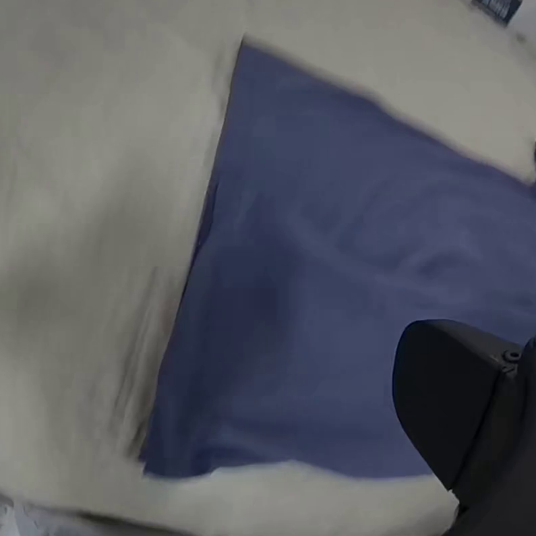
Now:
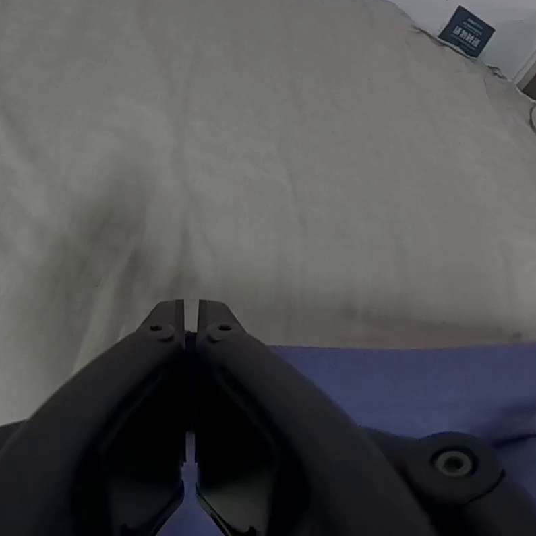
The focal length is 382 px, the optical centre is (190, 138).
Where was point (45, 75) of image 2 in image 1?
out of view
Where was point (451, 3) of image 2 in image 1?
out of view
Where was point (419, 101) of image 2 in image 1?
[449, 32]
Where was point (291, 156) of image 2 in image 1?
[341, 31]
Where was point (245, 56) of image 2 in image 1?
out of view
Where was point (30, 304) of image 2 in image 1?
[136, 77]
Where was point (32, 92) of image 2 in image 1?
out of view
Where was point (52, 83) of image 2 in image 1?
out of view
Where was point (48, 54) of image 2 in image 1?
out of view
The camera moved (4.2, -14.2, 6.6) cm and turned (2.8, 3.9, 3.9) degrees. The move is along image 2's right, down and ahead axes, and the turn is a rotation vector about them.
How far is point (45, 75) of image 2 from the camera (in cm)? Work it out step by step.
Same point in image 1: out of view, so can't triangulate
Depth ≈ 36.5 cm
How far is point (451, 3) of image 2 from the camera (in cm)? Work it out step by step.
Same point in image 1: out of view, so can't triangulate
Depth ≈ 92.7 cm
